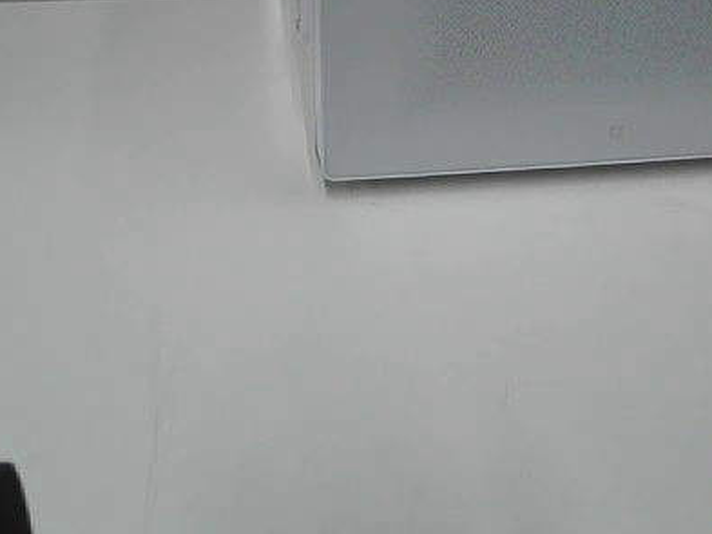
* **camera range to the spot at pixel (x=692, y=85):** 51 centimetres
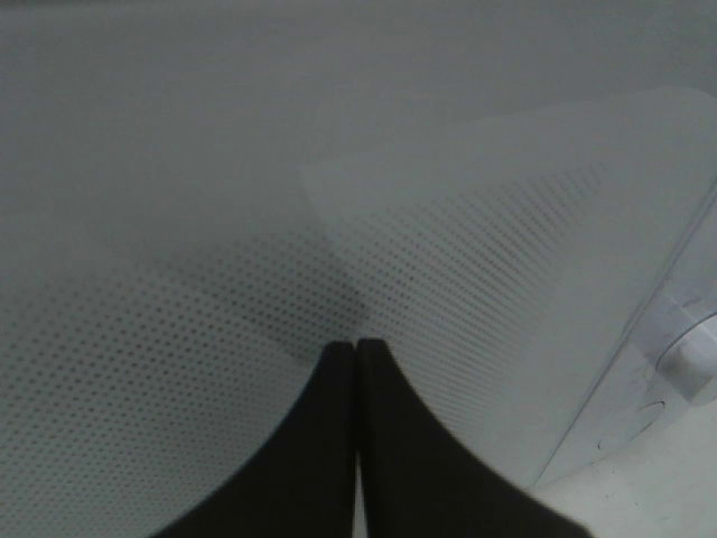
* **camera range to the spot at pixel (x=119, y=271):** 10 centimetres
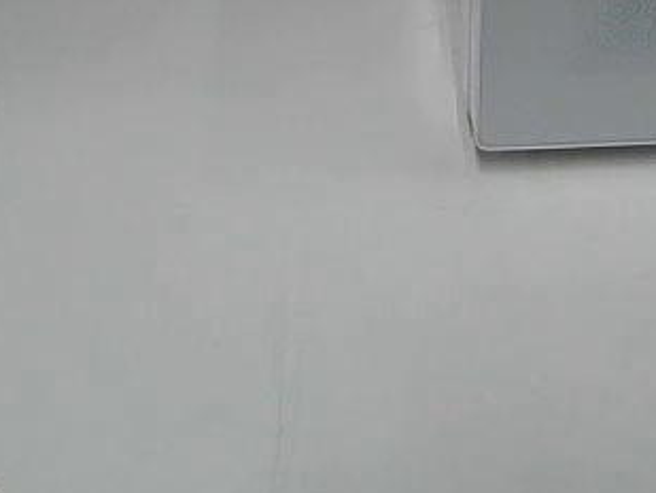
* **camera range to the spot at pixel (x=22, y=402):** 46 centimetres
